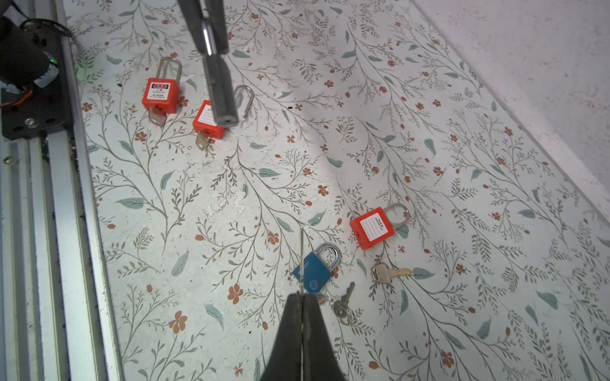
Q1. Range to the point at [457, 364]? Roughly is fine.
A1. 0.26 metres

Q2. Please identify which of the point at [118, 347] and the point at [253, 131] is nearest the camera.
A2. the point at [118, 347]

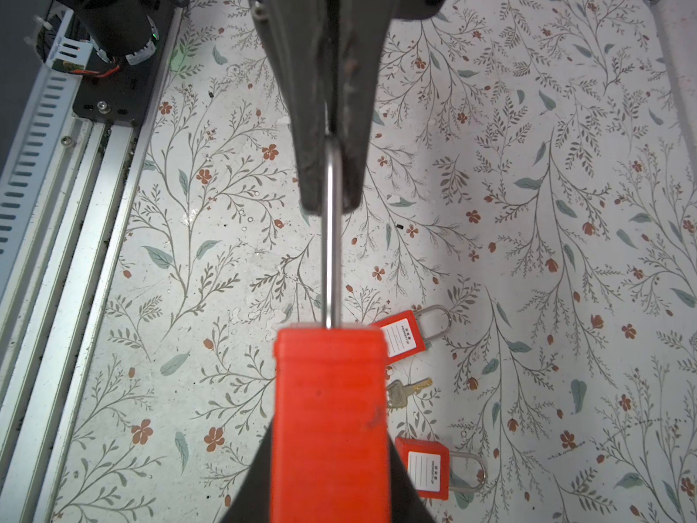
Q3. Range to the point at [29, 474]? Roughly is fine.
A3. 0.23 metres

Q4. Please identify which of the point at [216, 459] and the point at [205, 86] is nearest the camera.
A4. the point at [216, 459]

